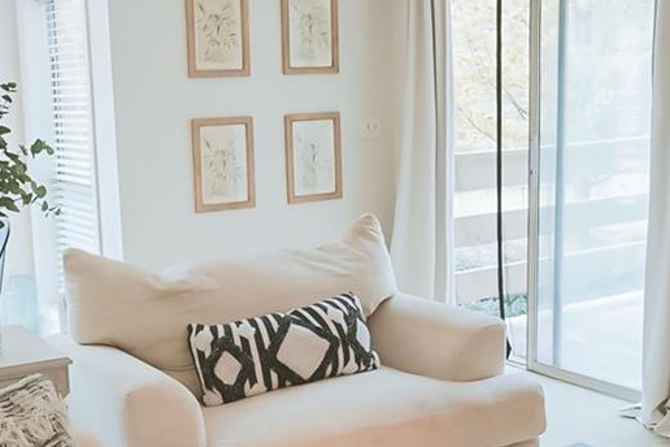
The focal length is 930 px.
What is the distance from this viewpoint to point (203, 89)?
4901 millimetres

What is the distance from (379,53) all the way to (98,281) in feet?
9.74

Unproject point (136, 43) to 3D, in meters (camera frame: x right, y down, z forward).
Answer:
(-1.01, -0.91, 4.66)

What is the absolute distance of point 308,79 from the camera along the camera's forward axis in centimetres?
528

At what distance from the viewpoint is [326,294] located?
3.42 metres

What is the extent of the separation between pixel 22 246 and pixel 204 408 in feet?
11.1

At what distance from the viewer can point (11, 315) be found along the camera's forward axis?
5.78 meters

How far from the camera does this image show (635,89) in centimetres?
440

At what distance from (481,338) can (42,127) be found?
140 inches

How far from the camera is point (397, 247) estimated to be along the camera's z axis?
5476 millimetres

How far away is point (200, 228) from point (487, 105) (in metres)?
1.69

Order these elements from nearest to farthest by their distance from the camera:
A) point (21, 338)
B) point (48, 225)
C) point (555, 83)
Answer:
point (21, 338), point (555, 83), point (48, 225)

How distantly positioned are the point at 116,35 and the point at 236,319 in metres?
2.03

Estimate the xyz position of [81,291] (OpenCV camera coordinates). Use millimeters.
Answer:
(-856, 229, 3050)

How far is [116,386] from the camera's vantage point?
2624 millimetres

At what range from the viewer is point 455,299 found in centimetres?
537

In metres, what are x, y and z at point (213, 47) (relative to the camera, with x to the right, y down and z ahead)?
(-0.65, -0.93, 4.91)

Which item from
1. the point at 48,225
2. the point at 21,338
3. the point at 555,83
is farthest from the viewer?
the point at 48,225

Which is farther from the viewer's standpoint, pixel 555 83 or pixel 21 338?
pixel 555 83

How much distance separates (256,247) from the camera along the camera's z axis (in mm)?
5202

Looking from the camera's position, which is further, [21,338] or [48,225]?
[48,225]

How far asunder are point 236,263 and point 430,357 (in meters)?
0.77

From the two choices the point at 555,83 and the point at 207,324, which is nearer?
the point at 207,324
